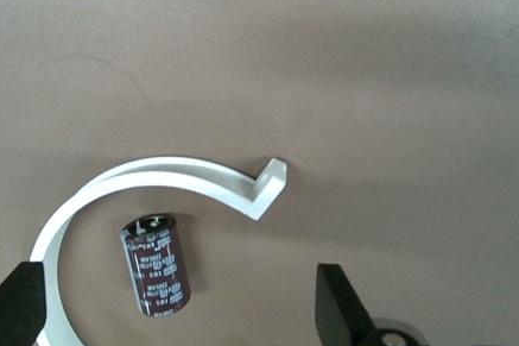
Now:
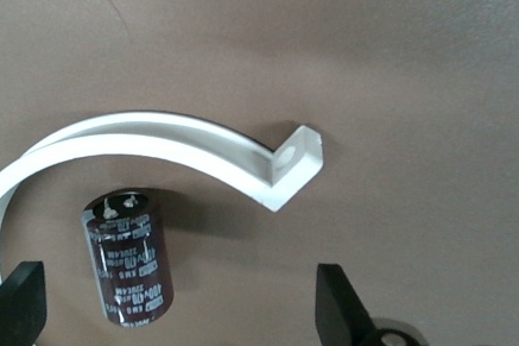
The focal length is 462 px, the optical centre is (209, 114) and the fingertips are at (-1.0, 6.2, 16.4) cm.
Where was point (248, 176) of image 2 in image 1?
[235, 196]
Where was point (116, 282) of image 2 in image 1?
[147, 281]
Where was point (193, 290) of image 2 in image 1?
[207, 290]
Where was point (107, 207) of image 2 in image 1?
[138, 227]
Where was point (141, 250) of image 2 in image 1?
[165, 255]
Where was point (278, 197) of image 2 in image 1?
[257, 210]
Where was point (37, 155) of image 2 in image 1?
[84, 193]
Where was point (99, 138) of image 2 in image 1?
[127, 176]
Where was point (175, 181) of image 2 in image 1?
[187, 206]
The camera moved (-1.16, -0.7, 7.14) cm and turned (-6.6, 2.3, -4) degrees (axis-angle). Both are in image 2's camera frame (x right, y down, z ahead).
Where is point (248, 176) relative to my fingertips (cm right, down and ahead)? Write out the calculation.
Same point in image 1: (235, 196)
Lens distortion: small
Without the rotation = (235, 196) rotated by (6.6, -2.3, 4) degrees = (212, 143)
Parallax in x = 212 - 248 = -36 px
Pixels from centre = 212 - 209 = 3 px
Depth = (focal length * move right - pixels from centre * move ahead) / parallax = (462 * (-1.16) - 3 * 7.14) / (-36) = (-535.92 - 21.42) / (-36) = -557.34 / (-36) = 15.5 cm
Right of the camera = (x - centre x) * depth / focal length = (248 - 209) * 15.5 / 462 = 1.3 cm
Down from the camera = (y - centre y) * depth / focal length = (176 - 114) * 15.5 / 462 = 2.1 cm
Offset = (right, down, depth) - fingertips = (1.3, 2.1, 15.5) - (-1.0, 6.2, 16.4) = (2.3, -4.1, -0.9) cm
Between the fingers? no
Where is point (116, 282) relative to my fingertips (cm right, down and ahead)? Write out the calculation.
Same point in image 1: (147, 281)
Lens distortion: small
Without the rotation = (147, 281) rotated by (6.6, -2.3, 4) degrees = (121, 219)
Parallax in y = 219 - 282 = -63 px
Pixels from centre = 219 - 114 = 105 px
Depth = (focal length * move down - pixels from centre * move ahead) / parallax = (462 * (-0.7) - 105 * 7.14) / (-63) = (-323.4 - 749.7) / (-63) = -1073.1 / (-63) = 17.0 cm
Right of the camera = (x - centre x) * depth / focal length = (116 - 209) * 17.0 / 462 = -3.4 cm
Down from the camera = (y - centre y) * depth / focal length = (282 - 114) * 17.0 / 462 = 6.2 cm
Offset = (right, down, depth) - fingertips = (-3.4, 6.2, 17.0) - (-1.0, 6.2, 16.4) = (-2.4, 0.0, 0.6) cm
Between the fingers? maybe
